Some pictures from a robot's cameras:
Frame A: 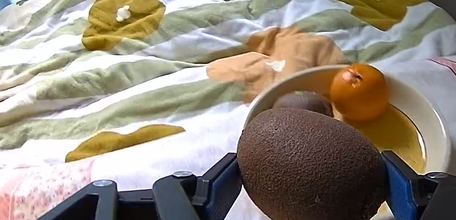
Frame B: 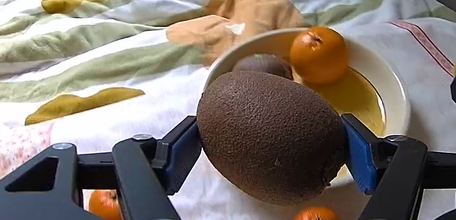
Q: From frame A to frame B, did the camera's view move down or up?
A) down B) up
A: A
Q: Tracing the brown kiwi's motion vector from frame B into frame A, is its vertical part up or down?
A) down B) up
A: A
